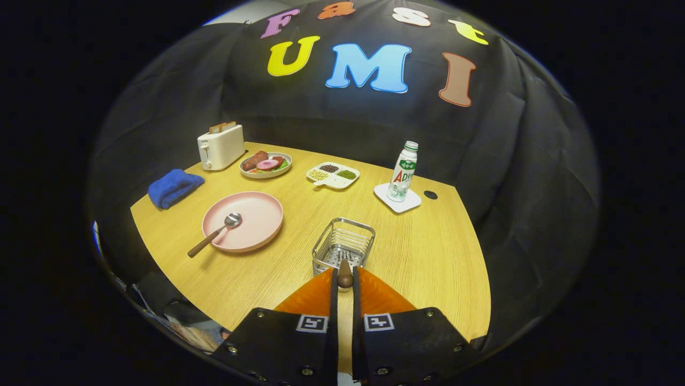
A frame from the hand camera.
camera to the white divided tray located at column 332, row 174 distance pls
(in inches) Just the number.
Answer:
23.2
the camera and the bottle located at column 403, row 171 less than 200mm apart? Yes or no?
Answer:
no
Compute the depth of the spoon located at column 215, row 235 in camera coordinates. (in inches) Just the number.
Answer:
11.1
